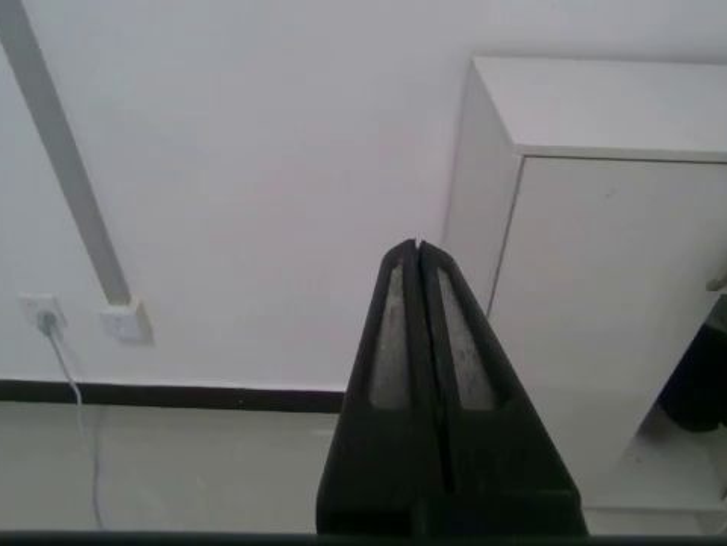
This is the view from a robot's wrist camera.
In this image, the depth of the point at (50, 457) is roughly 109.1 centimeters.
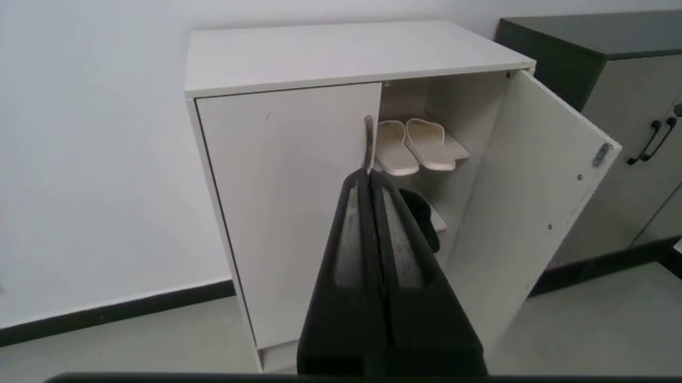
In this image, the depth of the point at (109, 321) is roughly 104.3 centimeters.
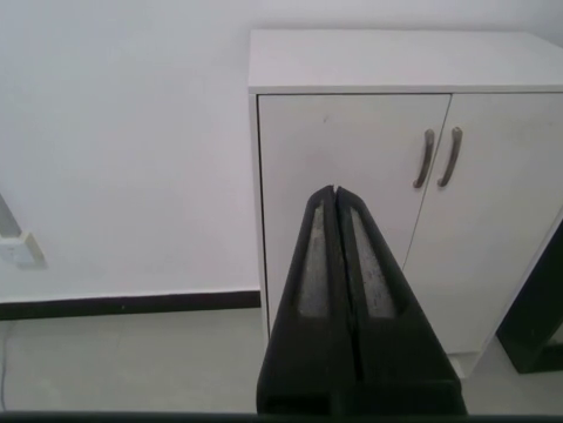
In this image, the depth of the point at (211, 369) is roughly 106.2 centimeters.
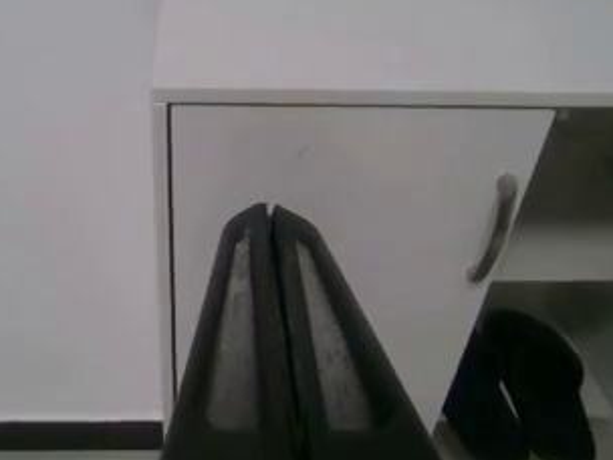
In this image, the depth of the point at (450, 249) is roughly 52.7 centimeters.
